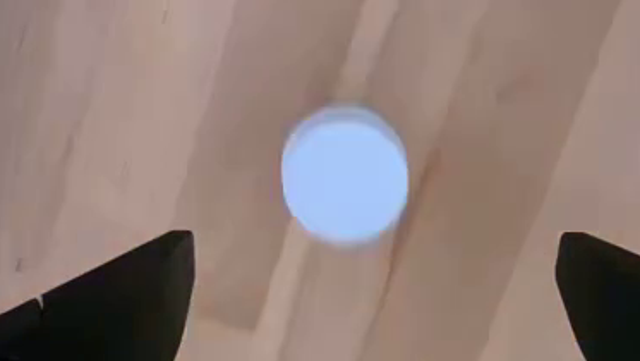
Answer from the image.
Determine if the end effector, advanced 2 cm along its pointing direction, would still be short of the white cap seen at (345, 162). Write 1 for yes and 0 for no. 1
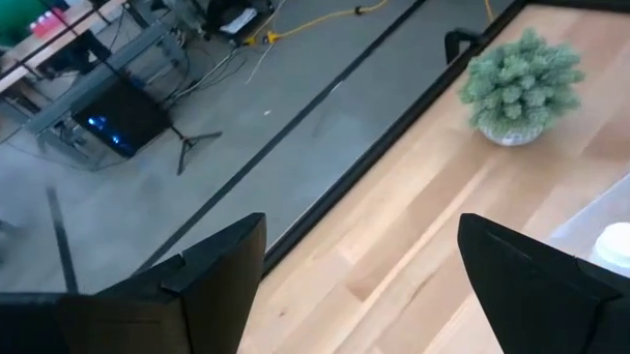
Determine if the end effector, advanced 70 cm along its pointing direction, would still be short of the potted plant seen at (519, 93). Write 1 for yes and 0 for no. 0
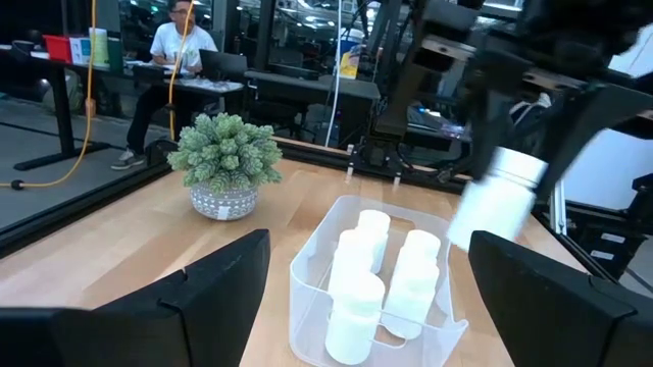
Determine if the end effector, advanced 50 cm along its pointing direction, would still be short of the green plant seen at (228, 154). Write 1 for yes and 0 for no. 0
